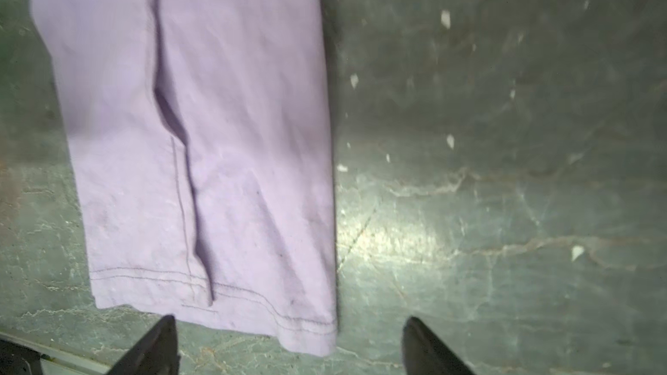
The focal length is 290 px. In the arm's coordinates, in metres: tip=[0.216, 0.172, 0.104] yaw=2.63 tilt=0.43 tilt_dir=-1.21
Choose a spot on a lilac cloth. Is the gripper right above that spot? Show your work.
Lilac cloth: pixel (176, 10)
Spot straight below the gripper: (337, 222)
Gap right in the image ≈ -0.105 m
Gap up in the image ≈ 0.122 m
Image right, in the arm's axes = (cos(yaw), sin(yaw)) = (cos(2.63), sin(2.63)) = (-0.872, 0.490)
Image up, in the arm's axes = (-sin(yaw), cos(yaw)) = (-0.490, -0.872)
Move = gap right · image right + gap up · image up = -0.105 · (-0.872, 0.490) + 0.122 · (-0.490, -0.872) = (0.032, -0.158) m
Goal = tip + move = (0.216, 0.172) + (0.032, -0.158) = (0.248, 0.014) m
Length of the move = √(0.032² + (-0.158)²) = 0.161 m
Lined up (within 0.02 m)? 0.161 ≥ 0.02, so no
